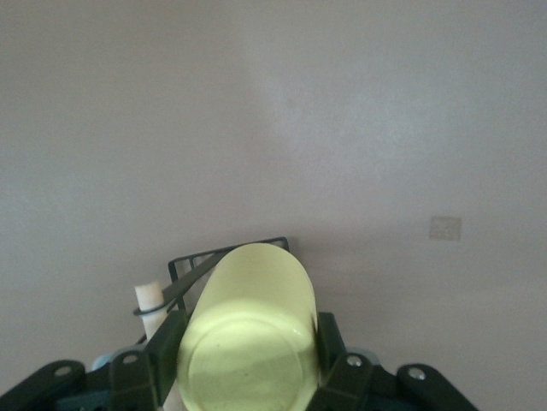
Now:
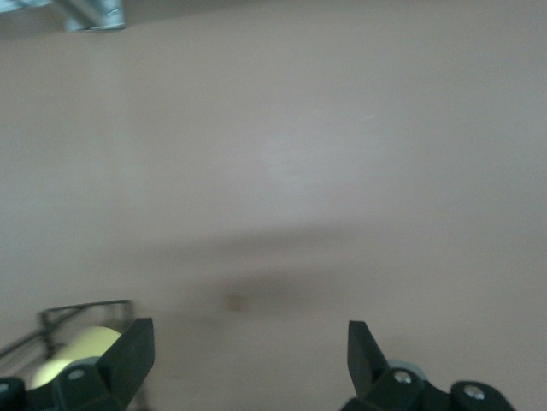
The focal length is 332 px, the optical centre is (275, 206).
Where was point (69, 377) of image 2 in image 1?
on the gripper
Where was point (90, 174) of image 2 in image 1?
[212, 65]
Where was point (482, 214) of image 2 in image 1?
out of view
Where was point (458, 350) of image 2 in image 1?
out of view
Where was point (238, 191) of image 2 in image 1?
[428, 63]
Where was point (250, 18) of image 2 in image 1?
out of view
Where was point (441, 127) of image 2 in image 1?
out of view
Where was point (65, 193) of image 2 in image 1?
[180, 96]
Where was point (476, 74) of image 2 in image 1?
out of view
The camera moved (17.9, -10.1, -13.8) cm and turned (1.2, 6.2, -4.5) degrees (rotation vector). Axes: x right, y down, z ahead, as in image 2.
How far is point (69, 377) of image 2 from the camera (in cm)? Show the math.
In image 1: it moves with the camera, so can't triangulate
Estimated depth ≈ 10.8 cm
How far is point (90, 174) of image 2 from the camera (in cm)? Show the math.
In image 1: (212, 65)
Lens distortion: small
With the camera's turn undone = (212, 65) rotated by (-1.2, -6.2, 4.5) degrees = (186, 64)
Parallax in y = 64 - 174 = -110 px
Pixels from centre = 64 - 206 = -142 px
Depth = (focal length × move down - pixels from centre × move ahead) / parallax = (332 × (-10.1) - (-142) × (-13.8)) / (-110) = (-3353.2 - 1959.6) / (-110) = -5312.8 / (-110) = 48.3 cm
